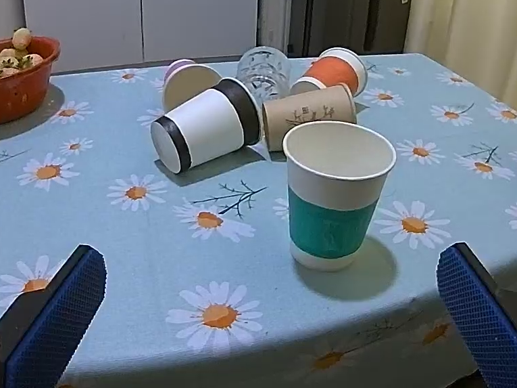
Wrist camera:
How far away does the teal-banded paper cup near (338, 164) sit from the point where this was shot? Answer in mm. The camera is 303 mm from the teal-banded paper cup near (338, 164).
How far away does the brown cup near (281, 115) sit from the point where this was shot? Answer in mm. The camera is 411 mm from the brown cup near (281, 115).
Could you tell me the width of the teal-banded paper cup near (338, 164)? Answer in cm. I'd estimate 5.9 cm.
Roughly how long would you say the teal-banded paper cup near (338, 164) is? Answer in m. That's around 0.105 m.
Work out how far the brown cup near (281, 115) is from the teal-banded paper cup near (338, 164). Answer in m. Somewhere around 0.121 m.
